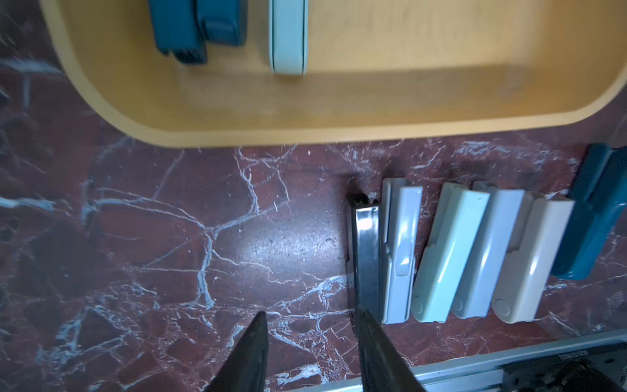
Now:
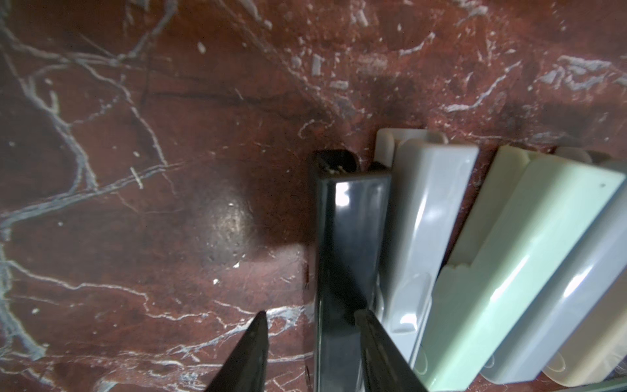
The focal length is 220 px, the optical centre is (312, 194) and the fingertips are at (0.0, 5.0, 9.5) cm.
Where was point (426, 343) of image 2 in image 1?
[419, 292]
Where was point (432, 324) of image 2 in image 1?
[422, 280]
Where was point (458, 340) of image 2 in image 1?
[433, 286]
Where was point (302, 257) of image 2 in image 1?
[346, 246]
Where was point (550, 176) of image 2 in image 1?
[458, 196]
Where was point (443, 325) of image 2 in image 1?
[427, 281]
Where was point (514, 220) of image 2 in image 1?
[448, 218]
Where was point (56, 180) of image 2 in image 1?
[242, 209]
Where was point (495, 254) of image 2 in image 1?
[443, 236]
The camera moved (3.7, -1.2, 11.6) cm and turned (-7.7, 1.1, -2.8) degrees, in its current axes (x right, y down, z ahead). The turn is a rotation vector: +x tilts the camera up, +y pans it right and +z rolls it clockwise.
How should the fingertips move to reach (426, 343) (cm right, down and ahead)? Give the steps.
Match in image 1: (419, 292)
Lens distortion: small
With the camera's turn undone = (419, 292) rotated by (7.7, -1.1, 2.8) degrees = (405, 262)
Disparity in y = 262 − 343 = -81 px
Pixels from centre = 262 − 194 = 68 px
Depth = (focal length × move down − pixels from centre × move ahead) ÷ disparity = (220 × (-1.2) − 68 × 11.6) ÷ (-81) = (-264 − 788.8) ÷ (-81) = -1052.8 ÷ (-81) = 13.0 cm
Right of the camera ≈ 6.7 cm
Down from the camera ≈ 8.2 cm
Offset = (right, down, depth) − fingertips = (6.7, 8.2, 13.0) − (0.0, 5.0, 9.5) = (6.7, 3.2, 3.5) cm
Would the fingertips close on that exact spot? no
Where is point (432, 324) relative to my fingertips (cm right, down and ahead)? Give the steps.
Match in image 1: (422, 280)
Lens distortion: small
With the camera's turn undone = (422, 280) rotated by (7.7, -1.1, 2.8) degrees = (409, 252)
Disparity in y = 252 − 324 = -72 px
Pixels from centre = 252 − 194 = 58 px
Depth = (focal length × move down − pixels from centre × move ahead) ÷ disparity = (220 × (-1.2) − 58 × 11.6) ÷ (-72) = (-264 − 672.8) ÷ (-72) = -936.8 ÷ (-72) = 13.0 cm
Right of the camera ≈ 7.1 cm
Down from the camera ≈ 7.2 cm
Offset = (right, down, depth) − fingertips = (7.1, 7.2, 13.0) − (0.0, 5.0, 9.5) = (7.1, 2.2, 3.5) cm
Would the fingertips close on that exact spot? no
